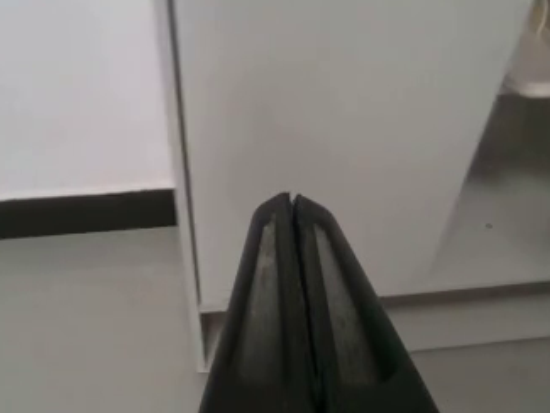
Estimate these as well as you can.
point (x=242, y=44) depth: 33.5 cm
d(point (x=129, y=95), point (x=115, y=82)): 2.1 cm
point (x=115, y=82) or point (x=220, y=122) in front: point (x=220, y=122)
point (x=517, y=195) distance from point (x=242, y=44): 40.6 cm
